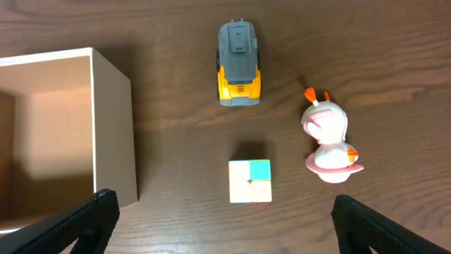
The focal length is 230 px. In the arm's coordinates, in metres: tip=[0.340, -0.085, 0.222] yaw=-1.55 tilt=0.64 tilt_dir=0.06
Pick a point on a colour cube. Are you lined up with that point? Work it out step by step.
Colour cube: pixel (248, 180)
Where the gripper would land if lowered straight down: (228, 187)
Gap right in the image ≈ 0.023 m
Gap up in the image ≈ 0.008 m
Image right, in the arm's axes = (cos(yaw), sin(yaw)) = (cos(-1.55), sin(-1.55)) = (0.021, -1.000)
Image up, in the arm's axes = (-sin(yaw), cos(yaw)) = (1.000, 0.021)
Move = gap right × image right + gap up × image up = 0.023 × (0.021, -1.000) + 0.008 × (1.000, 0.021) = (0.008, -0.023) m
Goal = tip + move = (0.340, -0.085) + (0.008, -0.023) = (0.348, -0.108) m
Length of the move = √(0.008² + (-0.023)²) = 0.024 m
Lined up (within 0.02 m)? 0.024 ≥ 0.02, so no
